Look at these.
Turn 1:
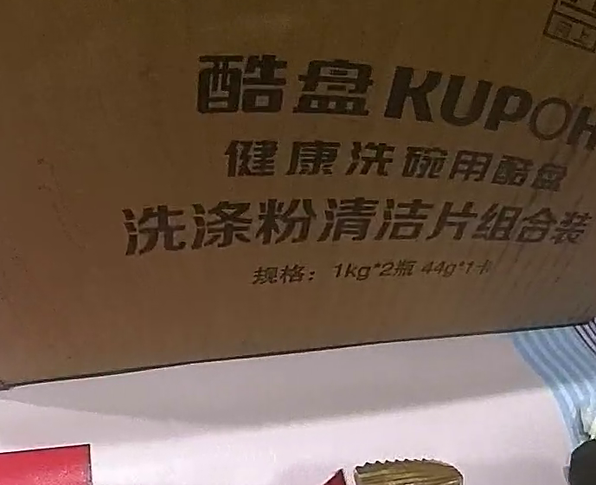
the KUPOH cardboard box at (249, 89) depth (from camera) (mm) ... 97
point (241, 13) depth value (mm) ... 87
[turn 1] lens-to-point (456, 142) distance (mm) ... 117
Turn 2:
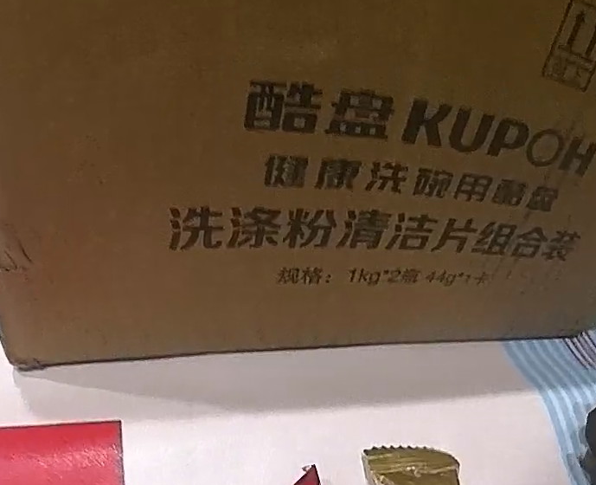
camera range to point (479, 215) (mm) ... 149
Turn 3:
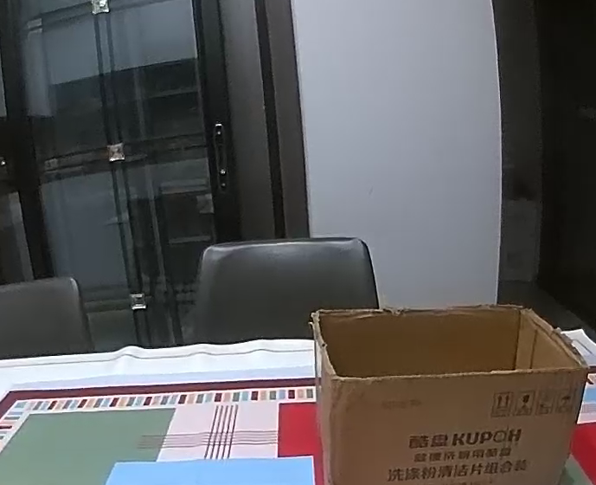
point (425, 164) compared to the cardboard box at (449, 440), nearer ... cardboard box at (449, 440)
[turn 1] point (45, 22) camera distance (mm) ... 77
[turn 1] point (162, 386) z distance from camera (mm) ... 141
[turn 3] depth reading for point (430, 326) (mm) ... 535
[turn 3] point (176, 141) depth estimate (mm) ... 1624
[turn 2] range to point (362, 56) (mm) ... 110
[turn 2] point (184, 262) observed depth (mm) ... 136
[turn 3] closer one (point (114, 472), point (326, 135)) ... point (114, 472)
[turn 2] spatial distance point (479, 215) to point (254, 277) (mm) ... 67
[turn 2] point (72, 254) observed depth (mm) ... 125
